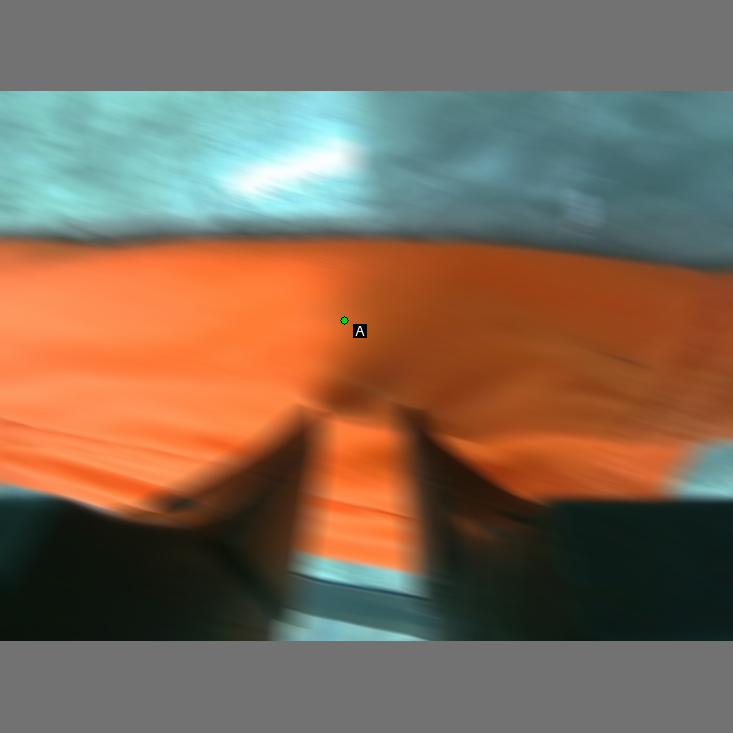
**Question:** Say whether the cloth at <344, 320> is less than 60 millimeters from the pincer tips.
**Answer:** yes

